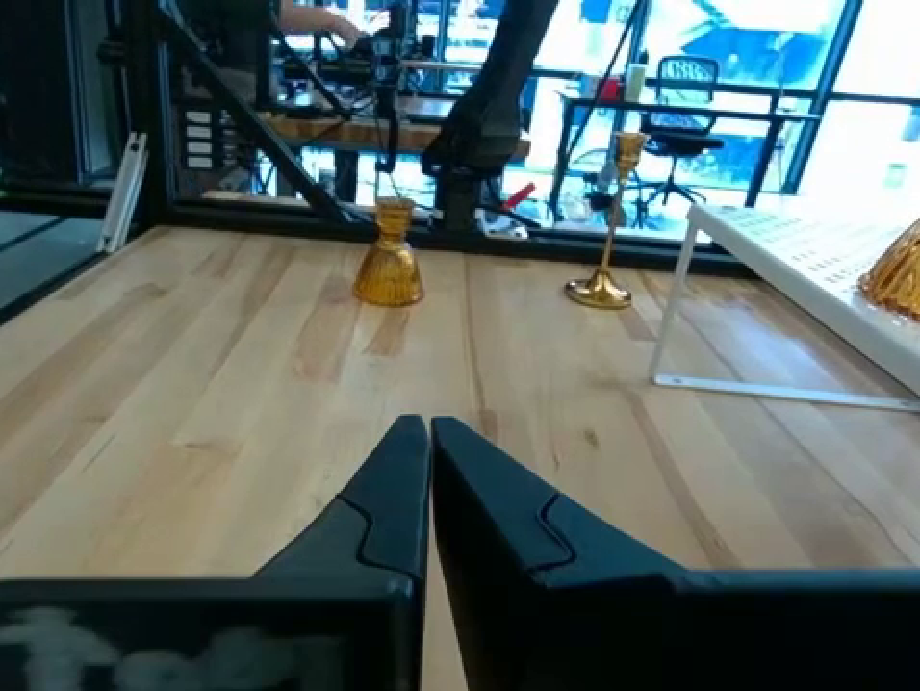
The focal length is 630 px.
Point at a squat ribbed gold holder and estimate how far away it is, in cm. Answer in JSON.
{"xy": [387, 281], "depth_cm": 58.3}
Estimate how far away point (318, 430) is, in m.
0.395
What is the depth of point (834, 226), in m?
0.392
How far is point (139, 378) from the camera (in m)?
0.437
